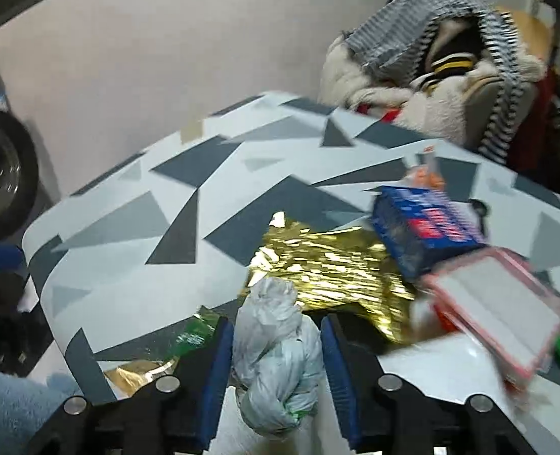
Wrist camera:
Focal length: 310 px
the blue box at x=424, y=229 depth from viewpoint: 22.9 centimeters.
the red-and-white box at x=500, y=320 depth: 16.0 centimeters.
more distant of the gold foil wrapper at x=328, y=269 / the crumpled white wad at x=277, y=360: The gold foil wrapper.
camera range to the spot at pixel x=516, y=327: 15.7 centimeters.
estimated depth of the spot at pixel x=485, y=26: 51.0 centimeters.
estimated depth of the spot at pixel x=152, y=124: 110.1 centimeters.
